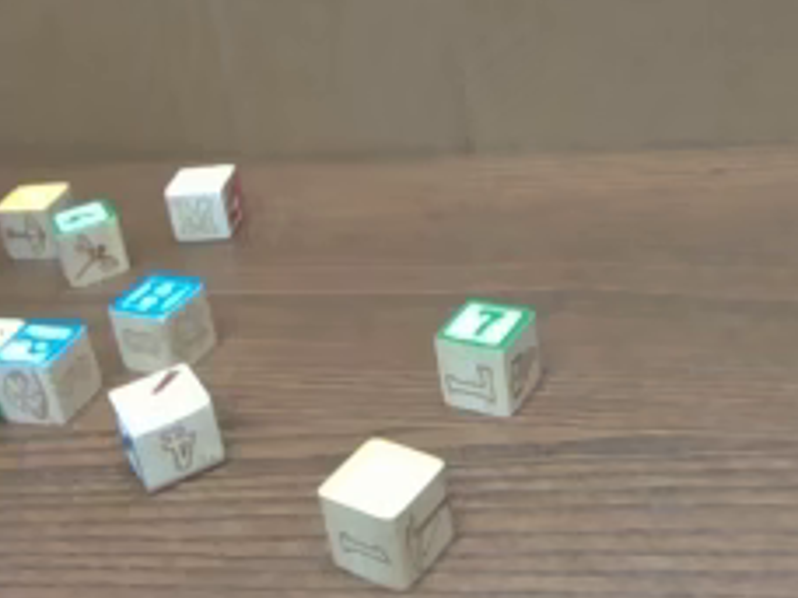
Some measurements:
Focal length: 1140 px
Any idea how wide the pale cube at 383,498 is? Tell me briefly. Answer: Around 0.046 meters, I'd say.
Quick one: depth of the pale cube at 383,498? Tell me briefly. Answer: 0.345 meters or so.
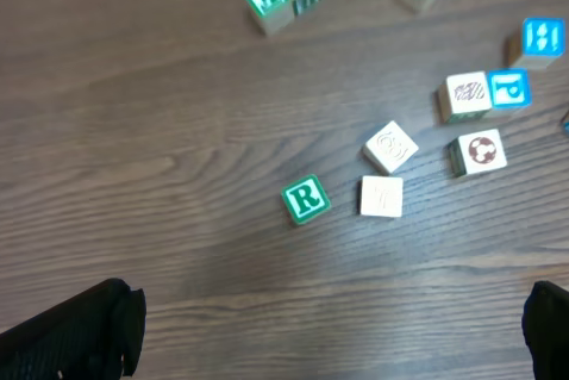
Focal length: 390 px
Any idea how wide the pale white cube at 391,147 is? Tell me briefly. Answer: Around 0.033 meters, I'd say.
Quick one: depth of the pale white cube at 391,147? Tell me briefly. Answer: 0.297 meters or so.
